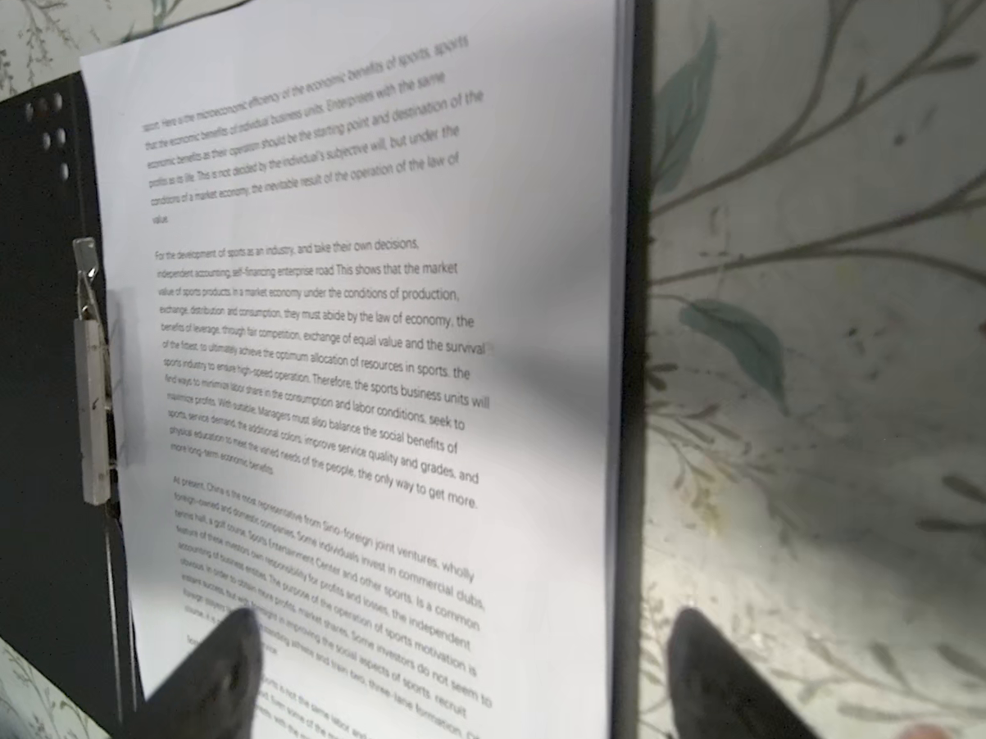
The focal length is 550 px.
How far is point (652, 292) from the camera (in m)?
0.122
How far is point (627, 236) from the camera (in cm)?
12.4
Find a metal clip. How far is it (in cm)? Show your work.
Position in the image: (93, 391)
Endpoints: (86, 238), (98, 504)
Apparent size = √((98 - 86)² + (504 - 238)²) = 266 px
Physical size ≈ 10.1 cm
Distance from the camera = focal length · physical size / apparent size = 550 · 10.1 / 266 = 20.9 cm
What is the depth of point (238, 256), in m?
0.190
